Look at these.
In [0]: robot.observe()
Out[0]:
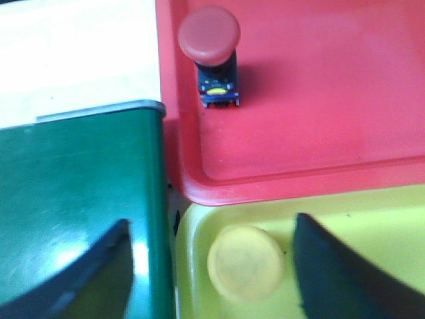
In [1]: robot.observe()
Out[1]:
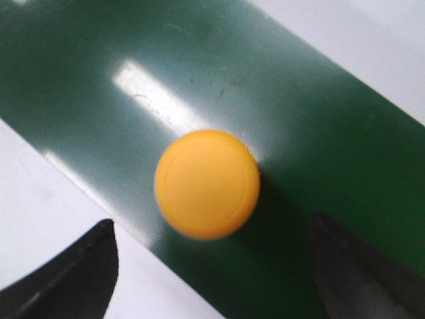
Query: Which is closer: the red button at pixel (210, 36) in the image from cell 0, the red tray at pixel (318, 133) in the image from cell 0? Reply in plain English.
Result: Depth-wise, of the red button at pixel (210, 36) in the image from cell 0 and the red tray at pixel (318, 133) in the image from cell 0, the nearer is the red button.
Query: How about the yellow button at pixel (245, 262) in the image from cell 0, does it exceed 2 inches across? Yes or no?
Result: no
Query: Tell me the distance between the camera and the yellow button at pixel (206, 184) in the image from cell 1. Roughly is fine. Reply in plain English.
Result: In camera coordinates, the yellow button at pixel (206, 184) in the image from cell 1 has a depth of 4 inches.
